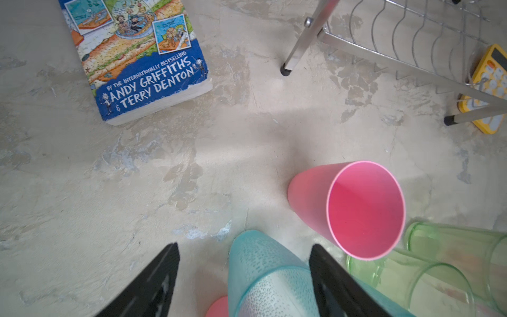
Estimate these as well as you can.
Q: Someone named the side of the opaque pink cup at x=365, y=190 that the book is on and got it right. Which side did they name, right or left?
A: left
Q: To touch the opaque pink cup and then the book, should the gripper travel to the left or right?
A: left
Q: In a coordinate system for this image where y increases upward, would the opaque pink cup get a higher y value than the book?
A: no
